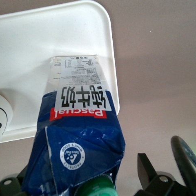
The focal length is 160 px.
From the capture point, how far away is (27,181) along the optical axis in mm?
94

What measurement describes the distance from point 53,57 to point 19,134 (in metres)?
0.183

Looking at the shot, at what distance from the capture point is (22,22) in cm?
22.5

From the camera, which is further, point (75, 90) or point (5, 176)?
point (5, 176)

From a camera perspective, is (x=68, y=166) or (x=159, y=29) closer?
(x=68, y=166)

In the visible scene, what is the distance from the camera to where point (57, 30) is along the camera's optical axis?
23.4cm

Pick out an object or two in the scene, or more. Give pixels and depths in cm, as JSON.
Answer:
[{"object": "milk", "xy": [78, 122], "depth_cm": 11.6}, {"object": "tray", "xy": [31, 45], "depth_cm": 24.2}]

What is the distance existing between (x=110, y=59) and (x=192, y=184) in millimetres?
211

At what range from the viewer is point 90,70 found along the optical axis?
0.685 ft

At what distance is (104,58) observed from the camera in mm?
263

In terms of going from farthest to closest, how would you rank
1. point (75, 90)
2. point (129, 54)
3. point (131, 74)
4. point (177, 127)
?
point (177, 127), point (131, 74), point (129, 54), point (75, 90)

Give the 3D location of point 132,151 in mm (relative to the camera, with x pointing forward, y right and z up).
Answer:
(409, 89, -140)

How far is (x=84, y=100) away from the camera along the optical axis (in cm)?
14.4

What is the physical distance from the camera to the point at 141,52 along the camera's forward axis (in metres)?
0.268

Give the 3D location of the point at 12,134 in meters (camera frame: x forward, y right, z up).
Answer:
(0.328, -0.177, -0.075)

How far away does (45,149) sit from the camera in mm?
100

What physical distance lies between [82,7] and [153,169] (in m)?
0.218

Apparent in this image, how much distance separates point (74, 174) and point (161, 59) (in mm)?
249
